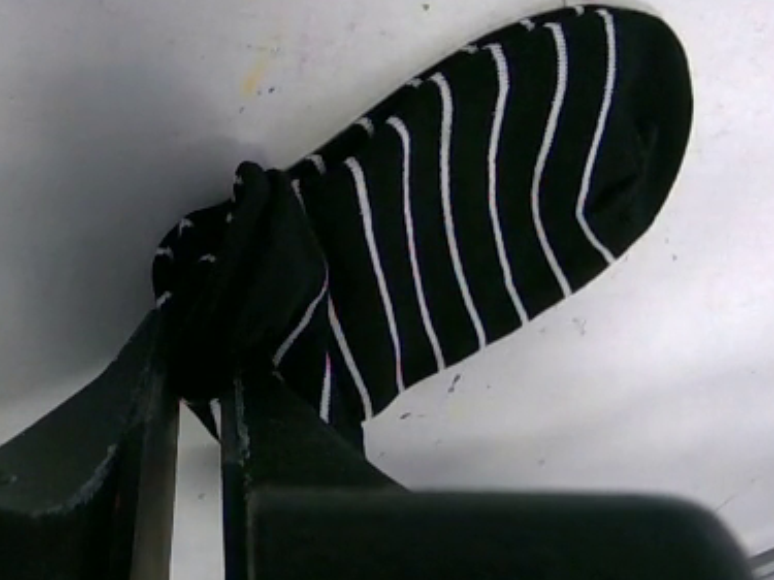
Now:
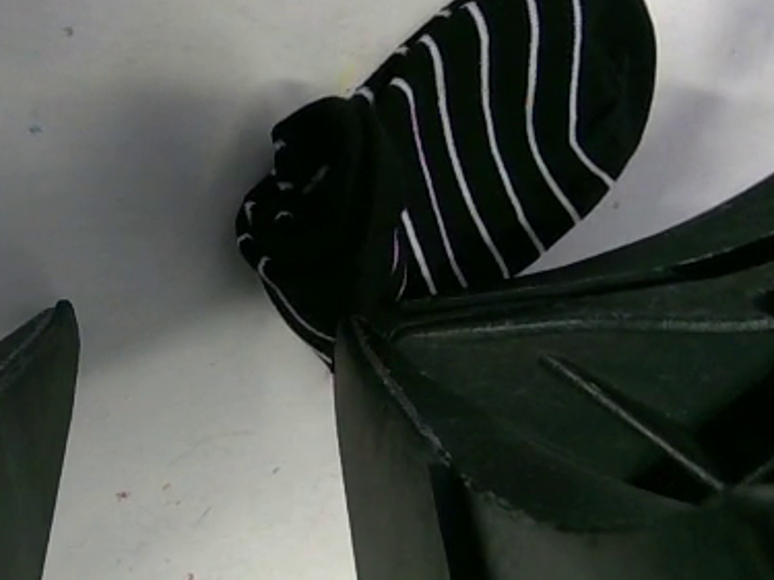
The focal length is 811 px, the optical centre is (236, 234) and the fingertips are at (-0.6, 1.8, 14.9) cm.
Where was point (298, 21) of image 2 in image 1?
[182, 12]
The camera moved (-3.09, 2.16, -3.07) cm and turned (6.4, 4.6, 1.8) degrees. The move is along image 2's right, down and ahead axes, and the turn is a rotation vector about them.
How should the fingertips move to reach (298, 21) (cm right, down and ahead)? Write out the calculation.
In image 1: (182, 12)
Lens distortion: small
Corrected for the turn = (182, 12) rotated by (-6.4, -4.6, -1.8) degrees = (113, 108)
Parallax in x = 113 - 298 = -185 px
Pixels from centre = 113 - 236 = -123 px
Depth = (focal length × move right - pixels from centre × move ahead) / parallax = (811 × (-3.09) - (-123) × (-3.07)) / (-185) = (-2505.99 - 377.61) / (-185) = -2883.6 / (-185) = 15.6 cm
Right of the camera = (x - centre x) × depth / focal length = (298 - 236) × 15.6 / 811 = 1.2 cm
Down from the camera = (y - centre y) × depth / focal length = (21 - 234) × 15.6 / 811 = -4.1 cm
From the fingertips = (right, down, depth) - fingertips = (1.2, -4.1, 15.6) - (-0.6, 1.8, 14.9) = (1.8, -5.9, 0.7) cm
Would closing now pinch that exact spot? no
